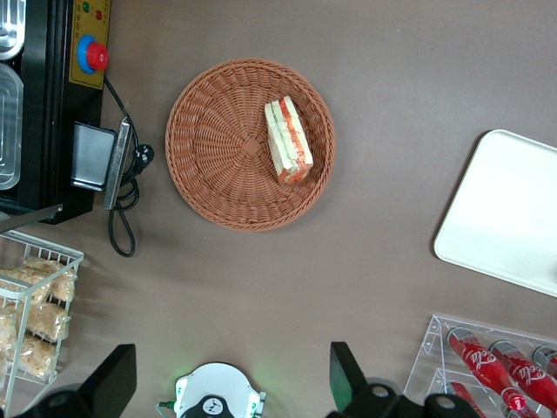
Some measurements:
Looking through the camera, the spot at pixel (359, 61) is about 60.2 cm away.
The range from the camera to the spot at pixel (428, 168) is 63.7 cm.
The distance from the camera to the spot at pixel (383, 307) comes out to 69.8 cm.
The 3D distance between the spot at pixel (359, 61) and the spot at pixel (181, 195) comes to 41.5 cm.
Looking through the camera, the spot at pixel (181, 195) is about 66.3 cm away.
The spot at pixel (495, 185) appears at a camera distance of 63.7 cm.
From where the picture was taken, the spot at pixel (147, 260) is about 69.3 cm away.
